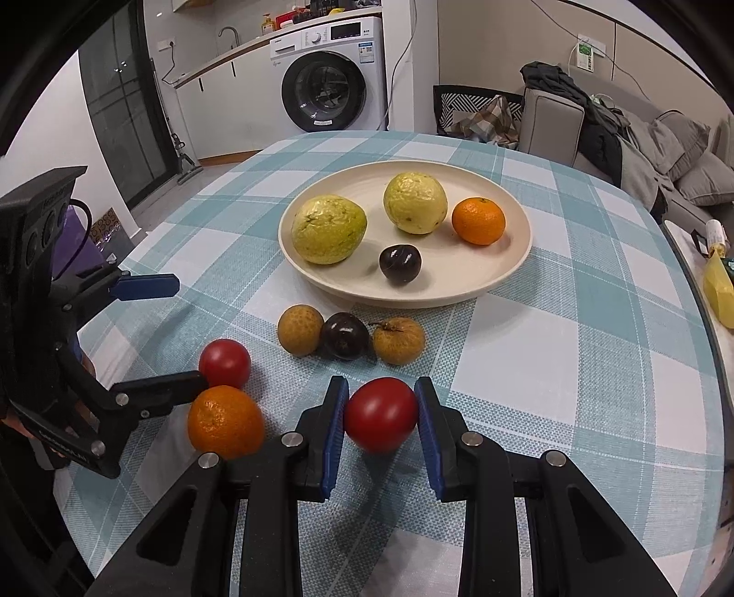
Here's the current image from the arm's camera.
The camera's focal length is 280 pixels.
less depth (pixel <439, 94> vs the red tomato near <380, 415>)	red tomato near <380, 415>
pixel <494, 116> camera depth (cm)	114.1
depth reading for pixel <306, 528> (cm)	10.2
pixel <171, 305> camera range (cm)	19.6
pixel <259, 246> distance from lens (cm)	23.1
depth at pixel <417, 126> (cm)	112.1
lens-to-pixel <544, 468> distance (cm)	6.3
